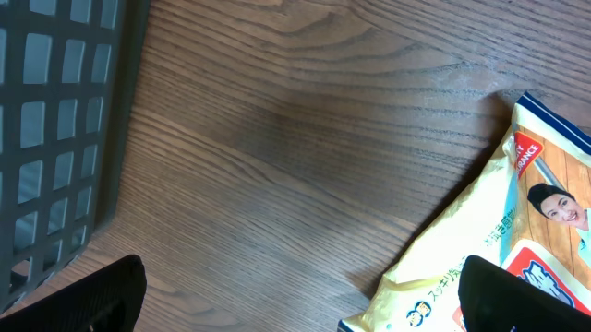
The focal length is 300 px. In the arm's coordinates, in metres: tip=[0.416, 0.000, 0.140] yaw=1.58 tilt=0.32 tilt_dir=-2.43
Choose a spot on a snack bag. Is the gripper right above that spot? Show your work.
Snack bag: at (513, 221)
Going straight down, the gripper lands at: (334, 171)
Offset right in the image ≈ 0.115 m
Offset up in the image ≈ -0.018 m
Image right, in the arm's axes = (cos(yaw), sin(yaw)) = (cos(1.58), sin(1.58)) = (-0.009, 1.000)
Image up, in the arm's axes = (-sin(yaw), cos(yaw)) = (-1.000, -0.009)
Move = offset right · image right + offset up · image up = 0.115 · (-0.009, 1.000) + (-0.018) · (-1.000, -0.009) = (0.017, 0.115) m
New position = tip + move = (0.416, 0.000) + (0.017, 0.115) = (0.433, 0.115) m
Distance to move = √(0.017² + 0.115²) = 0.116 m
Lined up (within 0.02 m)? 0.116 ≥ 0.02, so no
